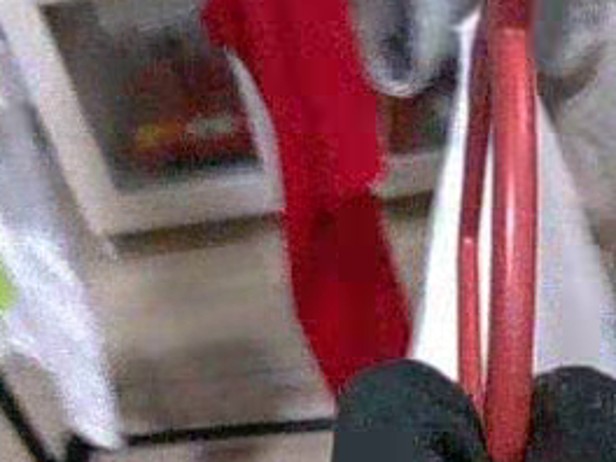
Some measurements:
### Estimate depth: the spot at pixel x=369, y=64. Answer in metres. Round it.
0.62m

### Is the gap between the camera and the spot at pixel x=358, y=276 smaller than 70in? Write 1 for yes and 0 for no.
1

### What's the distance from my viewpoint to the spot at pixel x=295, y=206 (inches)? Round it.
27in

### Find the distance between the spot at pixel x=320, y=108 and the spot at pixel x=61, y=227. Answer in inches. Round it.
10in

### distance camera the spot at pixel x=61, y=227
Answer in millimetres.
754mm

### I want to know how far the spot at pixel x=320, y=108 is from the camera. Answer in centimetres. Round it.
61cm

